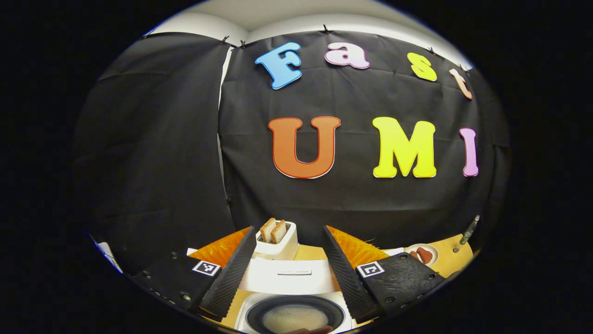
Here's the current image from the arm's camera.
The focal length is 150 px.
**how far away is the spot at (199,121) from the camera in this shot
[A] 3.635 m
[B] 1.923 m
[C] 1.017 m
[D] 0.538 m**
[D] 0.538 m

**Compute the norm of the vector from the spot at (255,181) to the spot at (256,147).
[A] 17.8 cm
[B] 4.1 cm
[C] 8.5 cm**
[A] 17.8 cm

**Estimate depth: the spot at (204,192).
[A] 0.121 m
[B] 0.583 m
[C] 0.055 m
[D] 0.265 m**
[B] 0.583 m

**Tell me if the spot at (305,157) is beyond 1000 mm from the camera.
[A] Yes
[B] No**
[B] No

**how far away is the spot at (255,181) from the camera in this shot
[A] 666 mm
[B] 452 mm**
[A] 666 mm

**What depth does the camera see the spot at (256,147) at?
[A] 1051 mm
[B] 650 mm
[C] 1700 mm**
[B] 650 mm

